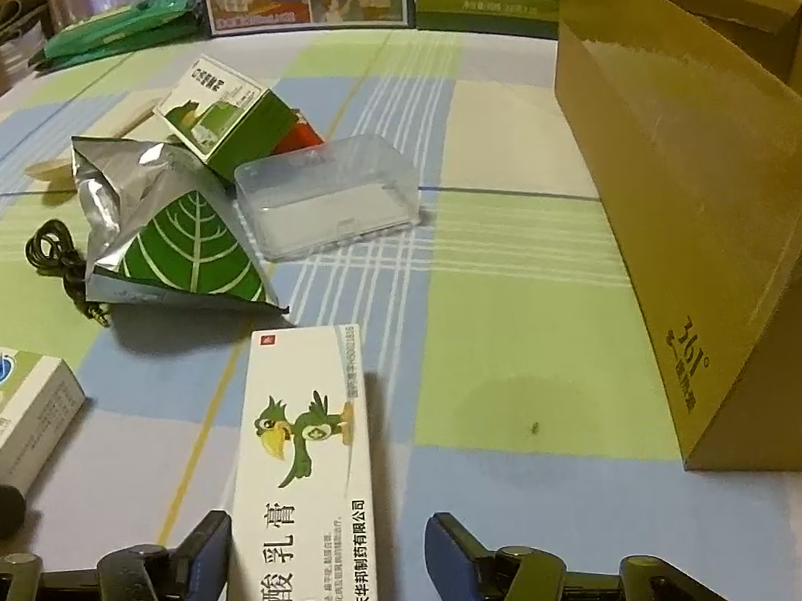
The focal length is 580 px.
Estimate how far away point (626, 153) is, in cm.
23.4
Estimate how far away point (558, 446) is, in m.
0.193
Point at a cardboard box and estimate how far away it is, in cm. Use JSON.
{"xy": [300, 592], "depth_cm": 12.5}
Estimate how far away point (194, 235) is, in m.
0.240
